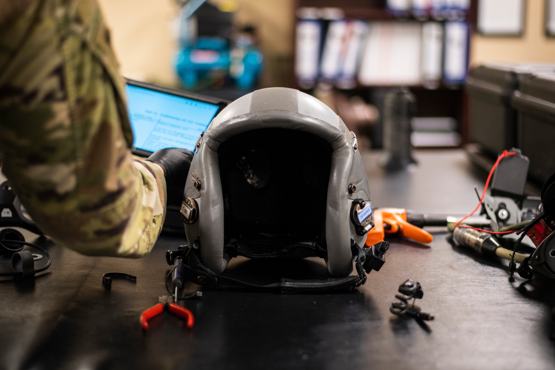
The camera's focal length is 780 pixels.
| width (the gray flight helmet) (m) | 0.24 |
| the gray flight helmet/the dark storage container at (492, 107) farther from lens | dark storage container |
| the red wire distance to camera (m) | 1.26 |
